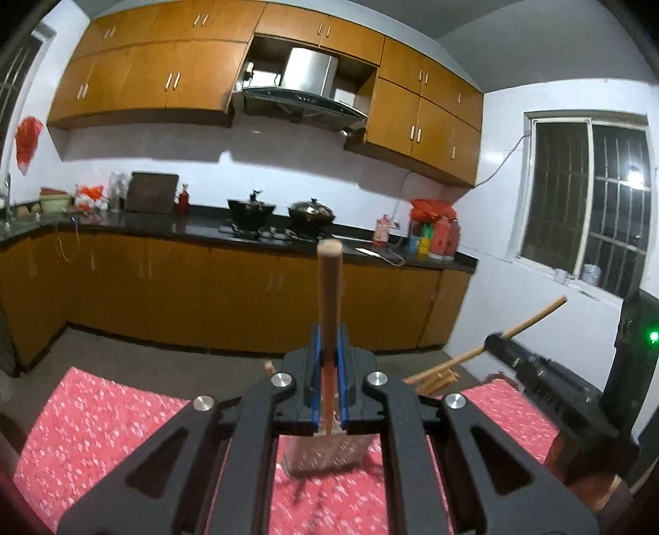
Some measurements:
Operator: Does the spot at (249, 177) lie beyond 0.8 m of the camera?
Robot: Yes.
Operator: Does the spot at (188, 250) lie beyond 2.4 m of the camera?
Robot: No.
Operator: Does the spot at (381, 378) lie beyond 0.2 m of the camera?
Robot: No.
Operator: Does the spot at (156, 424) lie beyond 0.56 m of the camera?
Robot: No.
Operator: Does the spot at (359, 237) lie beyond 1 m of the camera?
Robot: Yes.
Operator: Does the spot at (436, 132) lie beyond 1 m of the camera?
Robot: Yes.
